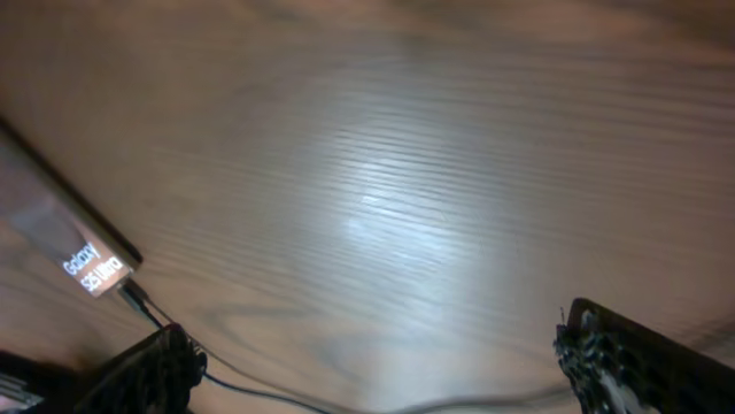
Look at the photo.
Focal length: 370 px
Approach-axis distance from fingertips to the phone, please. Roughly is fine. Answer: 17 cm.
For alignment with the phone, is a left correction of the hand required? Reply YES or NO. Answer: YES.
